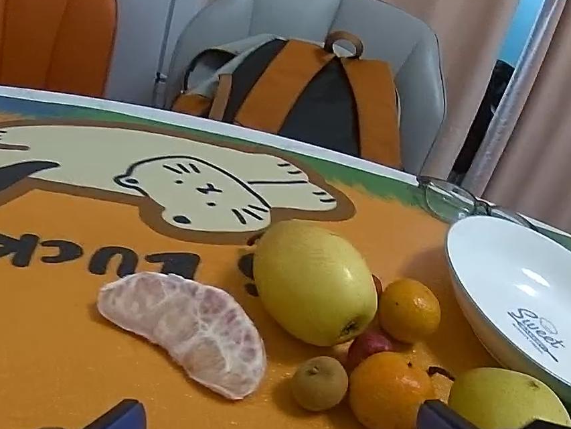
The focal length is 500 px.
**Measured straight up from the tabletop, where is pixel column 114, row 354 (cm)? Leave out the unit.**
0.0

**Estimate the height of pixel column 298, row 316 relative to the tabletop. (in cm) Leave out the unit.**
2.8

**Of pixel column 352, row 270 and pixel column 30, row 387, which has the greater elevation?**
pixel column 352, row 270

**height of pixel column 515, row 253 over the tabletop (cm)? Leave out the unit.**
2.6

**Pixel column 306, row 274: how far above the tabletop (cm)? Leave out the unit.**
4.8

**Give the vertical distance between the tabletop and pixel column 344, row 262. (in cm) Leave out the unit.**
5.5

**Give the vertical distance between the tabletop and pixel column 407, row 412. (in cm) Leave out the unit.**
2.5

